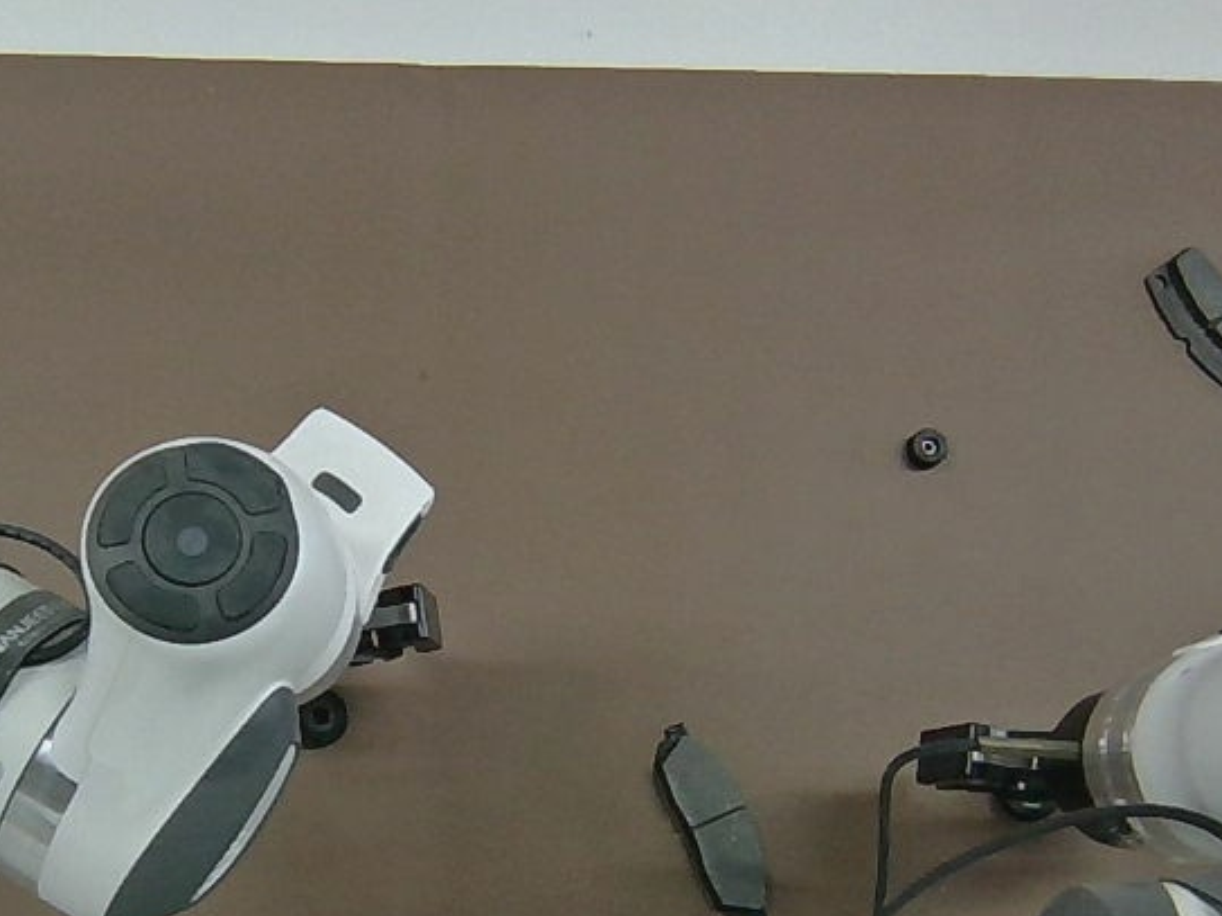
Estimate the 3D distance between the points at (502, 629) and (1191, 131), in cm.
51.5
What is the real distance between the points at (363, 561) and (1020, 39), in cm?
59.5
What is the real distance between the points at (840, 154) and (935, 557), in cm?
25.1
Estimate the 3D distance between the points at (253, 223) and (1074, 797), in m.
0.556
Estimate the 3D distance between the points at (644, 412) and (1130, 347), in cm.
28.8
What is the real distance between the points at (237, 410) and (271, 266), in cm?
9.0
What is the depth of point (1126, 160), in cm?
92.5
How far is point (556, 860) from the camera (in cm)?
86.5
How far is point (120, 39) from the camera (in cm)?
92.9
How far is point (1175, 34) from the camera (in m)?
0.938
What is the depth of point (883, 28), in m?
0.938
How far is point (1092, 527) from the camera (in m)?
0.892
